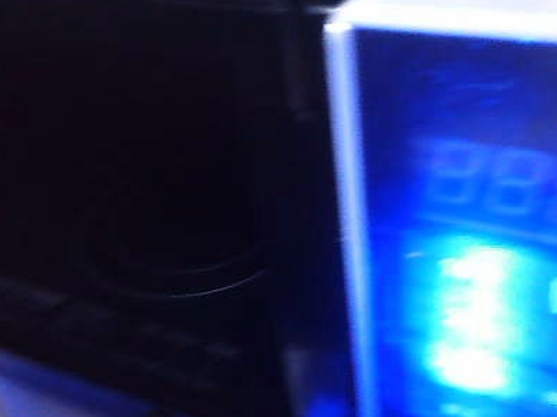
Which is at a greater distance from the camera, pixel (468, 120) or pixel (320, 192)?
pixel (320, 192)
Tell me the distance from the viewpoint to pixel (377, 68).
around 10.7 cm
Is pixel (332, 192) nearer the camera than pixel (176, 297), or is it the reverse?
pixel (332, 192)
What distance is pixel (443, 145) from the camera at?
around 11.0 cm
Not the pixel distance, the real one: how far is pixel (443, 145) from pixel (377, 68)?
around 1.8 cm
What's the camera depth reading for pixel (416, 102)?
around 10.7 cm
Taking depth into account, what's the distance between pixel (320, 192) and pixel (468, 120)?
around 7.9 cm
